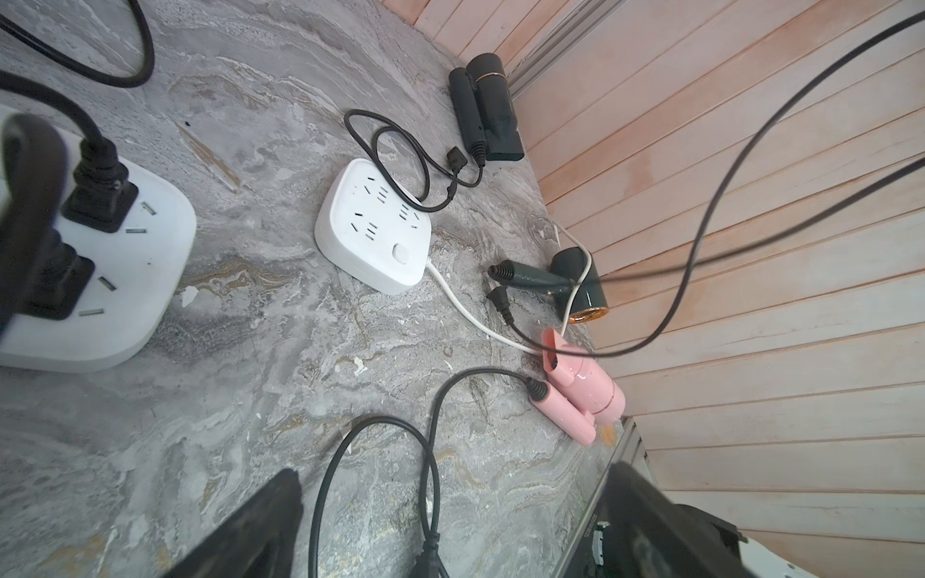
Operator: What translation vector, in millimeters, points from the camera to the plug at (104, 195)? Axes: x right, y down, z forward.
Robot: (-150, -40, 139)
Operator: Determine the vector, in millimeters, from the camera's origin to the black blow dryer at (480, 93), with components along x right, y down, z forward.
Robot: (40, -291, 498)
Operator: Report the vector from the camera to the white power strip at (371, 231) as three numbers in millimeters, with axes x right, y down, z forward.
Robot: (-68, -49, 265)
